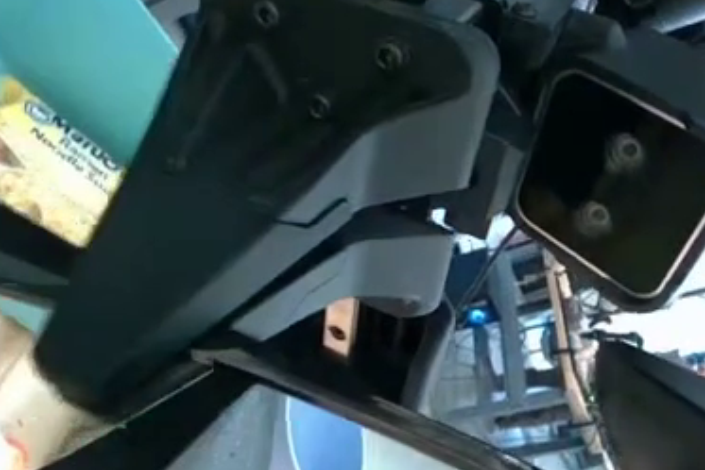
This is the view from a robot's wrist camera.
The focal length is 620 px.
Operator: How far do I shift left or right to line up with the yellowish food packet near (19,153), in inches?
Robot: left by 9.5 in
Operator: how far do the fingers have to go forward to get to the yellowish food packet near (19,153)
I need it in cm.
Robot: 28.5 cm
